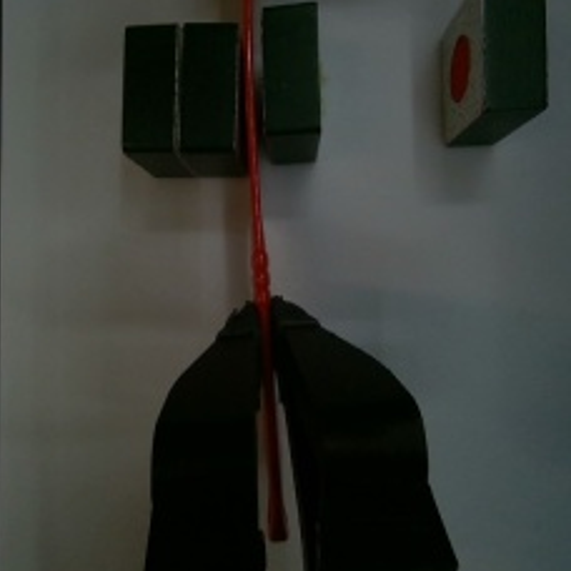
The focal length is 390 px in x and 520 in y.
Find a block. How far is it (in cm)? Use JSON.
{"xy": [494, 51], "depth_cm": 10.8}
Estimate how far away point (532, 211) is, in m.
0.134
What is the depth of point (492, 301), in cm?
13.5
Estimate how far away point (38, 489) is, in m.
0.148
